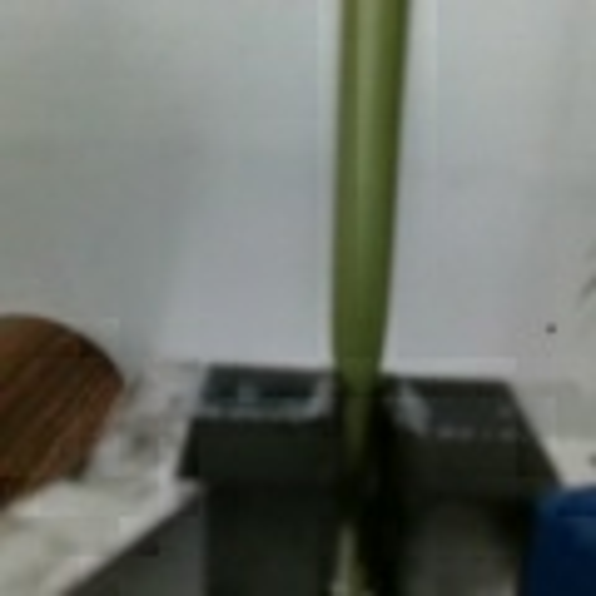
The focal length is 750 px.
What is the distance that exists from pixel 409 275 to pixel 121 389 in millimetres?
131

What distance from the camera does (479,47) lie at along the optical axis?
0.901 ft

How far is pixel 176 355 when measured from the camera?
1.066 feet

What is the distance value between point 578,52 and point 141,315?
0.199m

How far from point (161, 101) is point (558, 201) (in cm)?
15.7

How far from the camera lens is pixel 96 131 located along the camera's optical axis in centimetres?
29.6

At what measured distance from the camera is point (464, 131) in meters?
0.285

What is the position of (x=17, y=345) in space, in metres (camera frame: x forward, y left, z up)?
(0.291, 0.117, -0.009)

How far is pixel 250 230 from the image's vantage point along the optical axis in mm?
304

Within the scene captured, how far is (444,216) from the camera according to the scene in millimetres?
296

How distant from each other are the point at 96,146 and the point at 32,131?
26mm

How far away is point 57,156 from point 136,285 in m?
0.059

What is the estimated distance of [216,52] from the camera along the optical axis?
11.17 inches

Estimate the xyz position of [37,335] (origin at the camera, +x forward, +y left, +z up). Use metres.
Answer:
(0.302, 0.113, -0.005)

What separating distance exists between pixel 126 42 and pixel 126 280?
93 millimetres

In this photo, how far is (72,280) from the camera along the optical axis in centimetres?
31.7

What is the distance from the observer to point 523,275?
30.1 cm

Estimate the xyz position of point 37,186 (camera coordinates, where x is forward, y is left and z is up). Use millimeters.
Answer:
(305, 114, 54)
